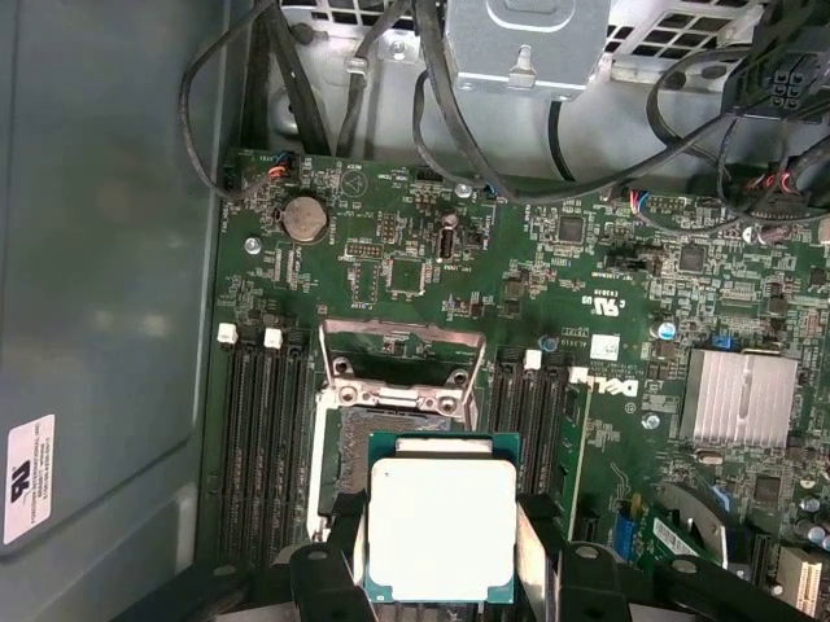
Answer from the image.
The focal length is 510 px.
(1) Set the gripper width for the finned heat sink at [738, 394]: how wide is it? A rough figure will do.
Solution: 5 cm
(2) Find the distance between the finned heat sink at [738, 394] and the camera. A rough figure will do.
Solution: 24 cm
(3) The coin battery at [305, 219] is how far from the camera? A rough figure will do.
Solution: 23 cm
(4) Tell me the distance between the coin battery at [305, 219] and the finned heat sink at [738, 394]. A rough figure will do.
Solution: 22 cm
